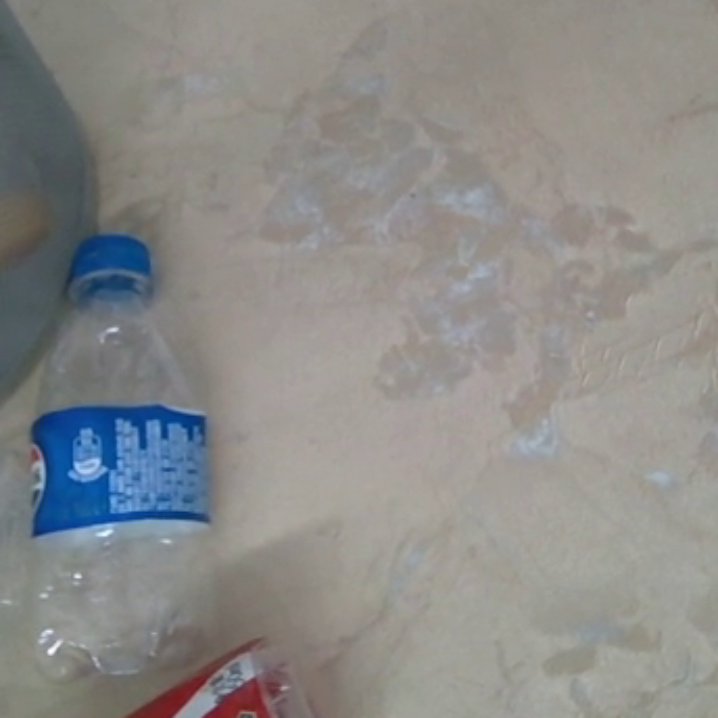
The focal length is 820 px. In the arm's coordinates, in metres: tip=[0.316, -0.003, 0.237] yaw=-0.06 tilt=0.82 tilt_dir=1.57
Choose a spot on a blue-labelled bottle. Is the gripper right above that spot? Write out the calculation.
Blue-labelled bottle: at (122, 568)
Where the gripper would land: (399, 574)
Gap right in the picture ≈ -0.090 m
Gap up in the picture ≈ 0.002 m
Picture right, in the arm's axes = (cos(yaw), sin(yaw)) = (cos(-0.06), sin(-0.06)) = (0.998, -0.060)
Picture up, in the arm's axes = (-sin(yaw), cos(yaw)) = (0.060, 0.998)
Move = gap right × picture right + gap up × picture up = -0.090 × (0.998, -0.060) + 0.002 × (0.060, 0.998) = (-0.090, 0.007) m
Target = tip + move = (0.316, -0.003) + (-0.090, 0.007) = (0.226, 0.004) m
Length of the move = √((-0.090)² + 0.007²) = 0.090 m
Lined up (within 0.02 m)? 0.090 ≥ 0.02, so no
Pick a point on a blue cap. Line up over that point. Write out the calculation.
Blue cap: at (117, 257)
Where the gripper would land: (399, 574)
Gap right in the picture ≈ -0.108 m
Gap up in the picture ≈ 0.116 m
Picture right, in the arm's axes = (cos(yaw), sin(yaw)) = (cos(-0.06), sin(-0.06)) = (0.998, -0.060)
Picture up, in the arm's axes = (-sin(yaw), cos(yaw)) = (0.060, 0.998)
Move = gap right × picture right + gap up × picture up = -0.108 × (0.998, -0.060) + 0.116 × (0.060, 0.998) = (-0.101, 0.122) m
Target = tip + move = (0.316, -0.003) + (-0.101, 0.122) = (0.215, 0.119) m
Length of the move = √((-0.101)² + 0.122²) = 0.158 m
Lined up before the move (within 0.02 m)? 0.158 ≥ 0.02, so no
